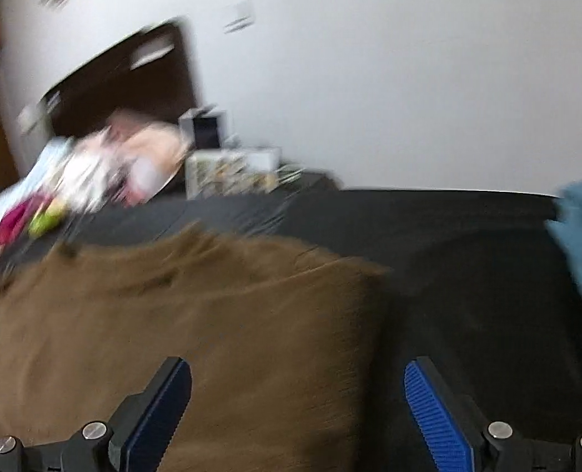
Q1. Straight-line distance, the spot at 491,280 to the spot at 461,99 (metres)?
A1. 0.638

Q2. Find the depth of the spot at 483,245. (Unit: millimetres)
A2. 316

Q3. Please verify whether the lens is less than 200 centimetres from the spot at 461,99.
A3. Yep

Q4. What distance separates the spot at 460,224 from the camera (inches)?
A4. 14.1

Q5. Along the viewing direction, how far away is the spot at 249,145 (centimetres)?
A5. 116.7

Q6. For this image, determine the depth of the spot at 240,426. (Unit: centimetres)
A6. 17.8

